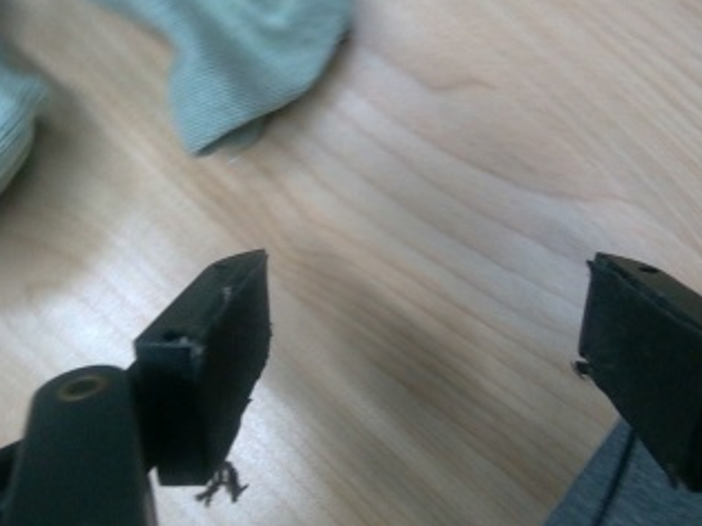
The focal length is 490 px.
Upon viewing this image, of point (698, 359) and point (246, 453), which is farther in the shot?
point (246, 453)

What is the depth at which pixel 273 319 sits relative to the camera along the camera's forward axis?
0.134 meters

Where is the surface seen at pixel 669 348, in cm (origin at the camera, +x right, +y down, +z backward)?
(4.9, 1.3, -7.1)

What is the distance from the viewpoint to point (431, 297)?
0.136 meters

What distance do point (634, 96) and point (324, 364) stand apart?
0.409 ft

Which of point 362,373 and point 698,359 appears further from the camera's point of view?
point 362,373

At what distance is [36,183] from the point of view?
0.138 m

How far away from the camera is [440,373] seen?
13.3cm

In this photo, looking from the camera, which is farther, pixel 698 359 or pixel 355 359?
pixel 355 359

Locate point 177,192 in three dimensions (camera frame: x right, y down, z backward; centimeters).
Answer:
(-4.8, -2.0, -13.8)

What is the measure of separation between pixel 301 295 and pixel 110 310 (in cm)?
5.1

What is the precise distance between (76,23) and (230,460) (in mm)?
132

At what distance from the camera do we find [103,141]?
0.140 m

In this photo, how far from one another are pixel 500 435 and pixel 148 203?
117 millimetres

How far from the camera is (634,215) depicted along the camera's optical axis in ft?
0.460

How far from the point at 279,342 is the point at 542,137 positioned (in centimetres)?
9.8

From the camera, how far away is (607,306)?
0.088 meters

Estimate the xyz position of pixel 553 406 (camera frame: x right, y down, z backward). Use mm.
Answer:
(57, 40, -133)

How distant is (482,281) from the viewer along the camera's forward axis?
0.449 ft

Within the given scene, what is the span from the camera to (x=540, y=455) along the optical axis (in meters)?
0.131

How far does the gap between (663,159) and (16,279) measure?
0.620ft
